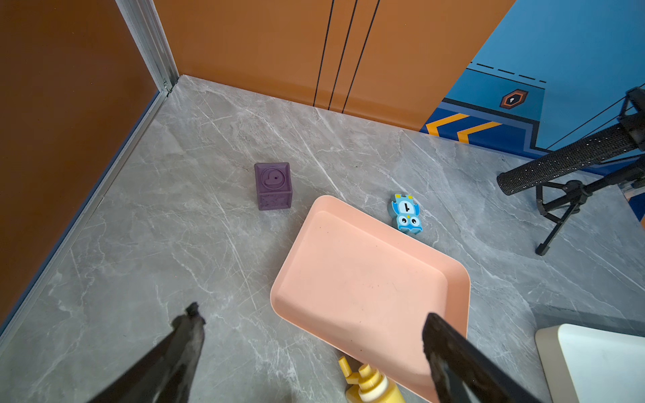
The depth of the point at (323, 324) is 32.2 cm.
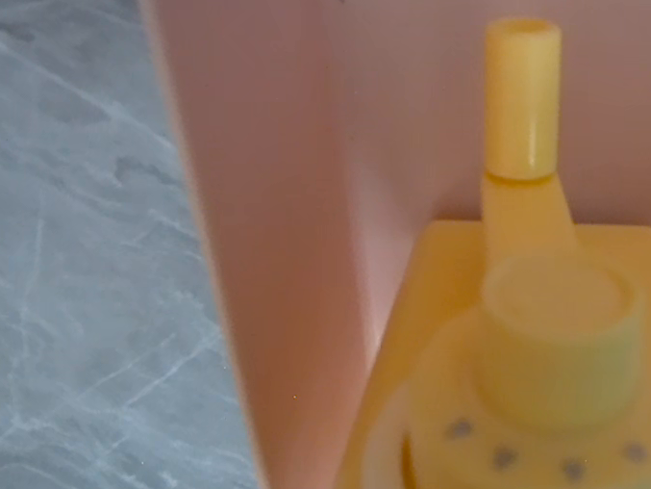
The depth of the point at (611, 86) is 10.2 cm.
